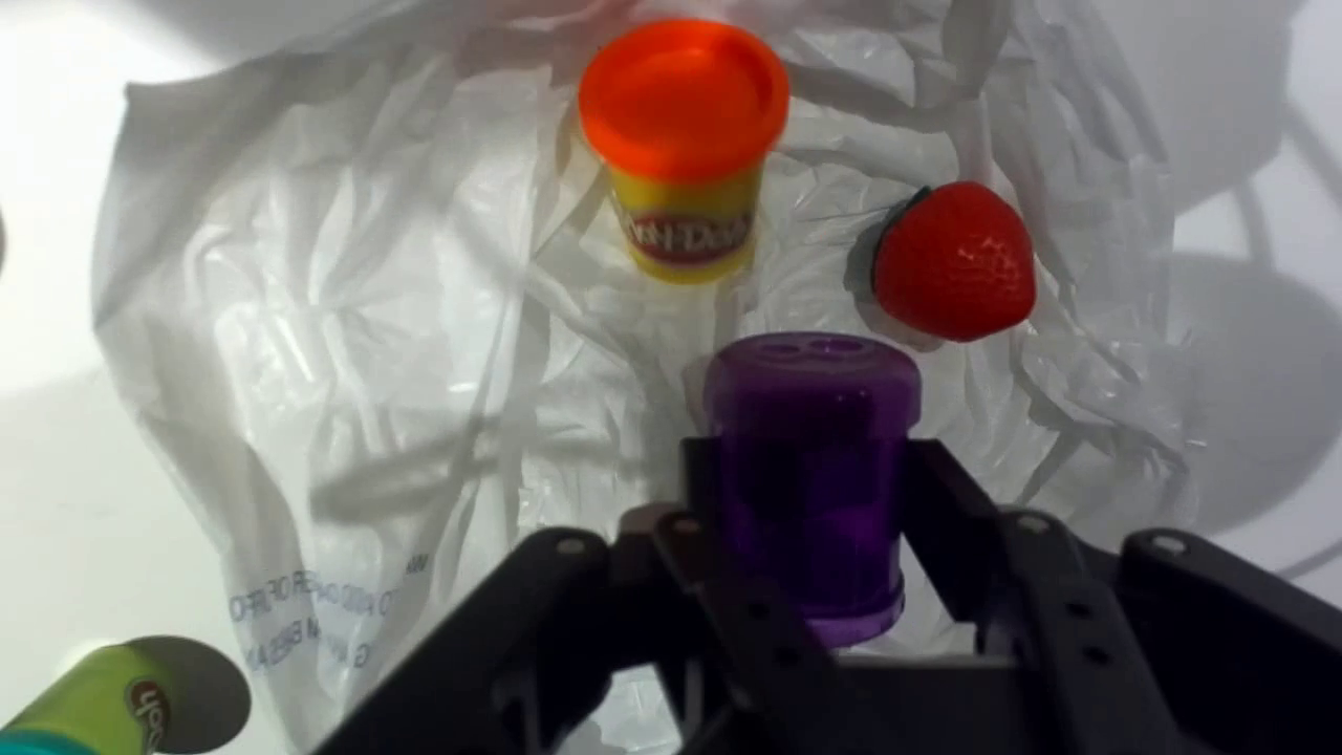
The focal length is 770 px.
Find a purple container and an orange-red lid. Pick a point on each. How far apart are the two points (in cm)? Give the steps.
Purple container: at (813, 394), depth ≈ 14.6 cm
Orange-red lid: at (683, 90), depth ≈ 17.3 cm
Offset across the image ≈ 7.2 cm
Depth offset = 17.3 - 14.6 = 2.7 cm
Total distance = sqrt(offset across the image^2 + depth offset^2) = sqrt(7.2^2 + 2.7^2) = 7.7 cm
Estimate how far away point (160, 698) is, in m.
0.257
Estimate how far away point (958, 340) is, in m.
0.232
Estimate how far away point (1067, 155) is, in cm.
23.9
